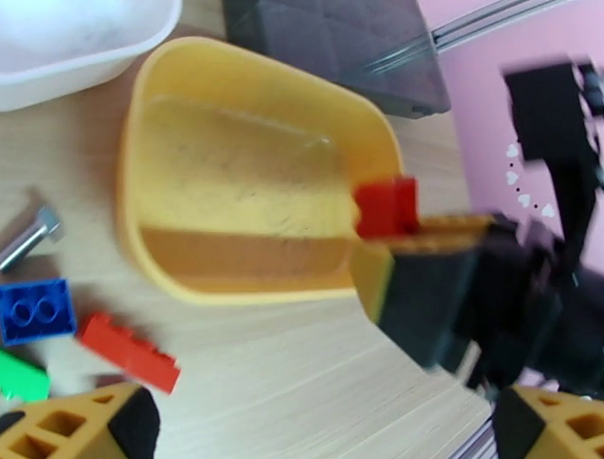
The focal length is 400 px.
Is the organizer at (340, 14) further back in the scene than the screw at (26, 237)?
yep
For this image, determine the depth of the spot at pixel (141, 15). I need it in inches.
approx. 9.4 inches
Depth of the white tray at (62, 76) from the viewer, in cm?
approx. 17.9 centimeters
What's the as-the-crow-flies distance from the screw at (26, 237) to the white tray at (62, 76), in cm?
approx. 9.2 centimeters
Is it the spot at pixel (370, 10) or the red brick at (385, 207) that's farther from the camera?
the spot at pixel (370, 10)
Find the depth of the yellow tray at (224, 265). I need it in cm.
approx. 28.9 centimeters
